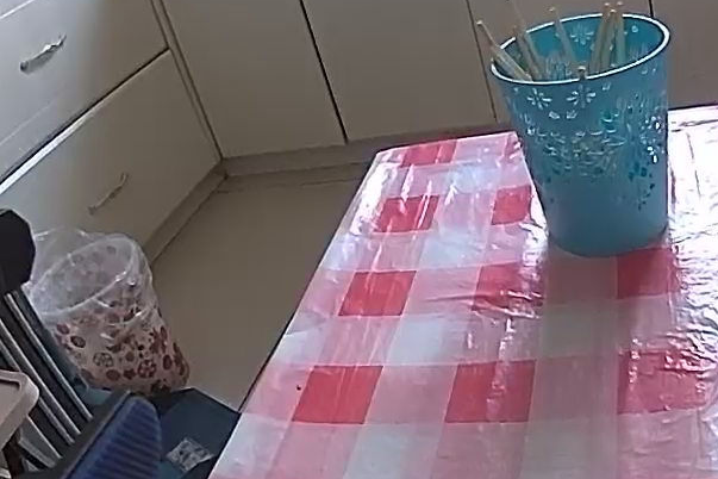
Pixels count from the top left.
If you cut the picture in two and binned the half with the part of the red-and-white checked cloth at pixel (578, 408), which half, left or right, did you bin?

right

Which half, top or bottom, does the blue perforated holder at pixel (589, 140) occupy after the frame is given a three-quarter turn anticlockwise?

bottom

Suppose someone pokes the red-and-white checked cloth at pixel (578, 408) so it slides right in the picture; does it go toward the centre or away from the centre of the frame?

away from the centre

